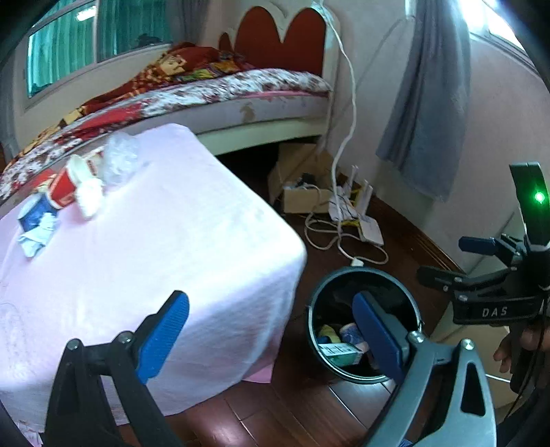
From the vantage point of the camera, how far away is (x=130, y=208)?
0.720 feet

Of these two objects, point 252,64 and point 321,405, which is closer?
point 321,405

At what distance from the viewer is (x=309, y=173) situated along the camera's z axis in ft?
3.391

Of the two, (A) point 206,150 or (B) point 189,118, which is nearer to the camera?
(A) point 206,150

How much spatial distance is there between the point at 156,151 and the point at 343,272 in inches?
17.51

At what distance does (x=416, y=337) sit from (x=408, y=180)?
0.664 m

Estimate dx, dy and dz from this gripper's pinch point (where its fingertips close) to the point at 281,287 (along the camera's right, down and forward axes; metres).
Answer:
(0.011, 0.014, 0.058)

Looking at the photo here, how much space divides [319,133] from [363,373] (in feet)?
3.299

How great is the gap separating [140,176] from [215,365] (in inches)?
11.81

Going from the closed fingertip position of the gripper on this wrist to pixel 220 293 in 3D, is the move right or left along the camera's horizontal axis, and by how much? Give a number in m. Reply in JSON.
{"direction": "left", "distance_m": 0.037}

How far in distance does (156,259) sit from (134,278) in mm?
27

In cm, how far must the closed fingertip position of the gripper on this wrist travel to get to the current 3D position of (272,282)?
4.5

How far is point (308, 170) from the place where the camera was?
102.8 cm

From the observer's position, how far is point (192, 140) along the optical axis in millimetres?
371

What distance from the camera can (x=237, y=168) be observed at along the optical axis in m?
1.139

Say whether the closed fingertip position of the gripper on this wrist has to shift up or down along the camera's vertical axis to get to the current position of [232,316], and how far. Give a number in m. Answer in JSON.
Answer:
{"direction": "down", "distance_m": 0.037}

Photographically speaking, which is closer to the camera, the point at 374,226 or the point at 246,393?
the point at 246,393

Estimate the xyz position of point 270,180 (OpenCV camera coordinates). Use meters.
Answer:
(0.004, -0.264, 1.000)

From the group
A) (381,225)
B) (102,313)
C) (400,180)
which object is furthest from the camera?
(381,225)

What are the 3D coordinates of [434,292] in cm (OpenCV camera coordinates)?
(65.5, 22.9, 61.8)

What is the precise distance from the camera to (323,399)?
1.324 ft

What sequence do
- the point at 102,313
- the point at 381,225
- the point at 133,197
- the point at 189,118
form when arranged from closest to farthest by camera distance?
the point at 102,313
the point at 133,197
the point at 189,118
the point at 381,225

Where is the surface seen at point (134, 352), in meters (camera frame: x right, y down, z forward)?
(-0.053, 0.047, 0.061)

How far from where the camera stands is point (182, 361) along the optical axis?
17.9cm

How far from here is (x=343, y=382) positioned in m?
0.433

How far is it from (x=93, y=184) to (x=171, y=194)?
127mm

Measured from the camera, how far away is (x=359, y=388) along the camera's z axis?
0.416 meters
